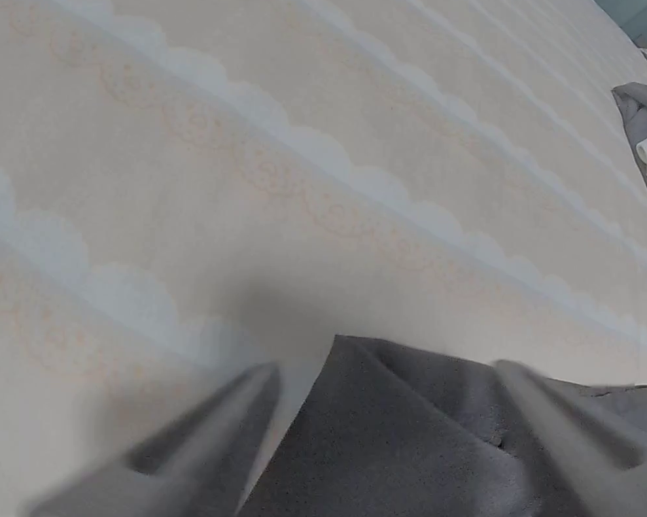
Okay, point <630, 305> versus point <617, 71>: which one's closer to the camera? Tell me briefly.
Point <630, 305> is in front.
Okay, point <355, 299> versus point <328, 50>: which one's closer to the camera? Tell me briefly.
Point <355, 299> is in front.
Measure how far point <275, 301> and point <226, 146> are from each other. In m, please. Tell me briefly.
Roughly 0.055m in a straight line.
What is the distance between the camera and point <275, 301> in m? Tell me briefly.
Roughly 0.106m from the viewpoint.
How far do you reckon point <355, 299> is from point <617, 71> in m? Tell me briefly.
I'd say 0.646m.
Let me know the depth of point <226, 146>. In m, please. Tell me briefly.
Close to 0.112m.
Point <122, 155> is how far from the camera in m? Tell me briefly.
It's 0.098m away.
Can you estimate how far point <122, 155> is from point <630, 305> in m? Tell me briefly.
About 0.306m.
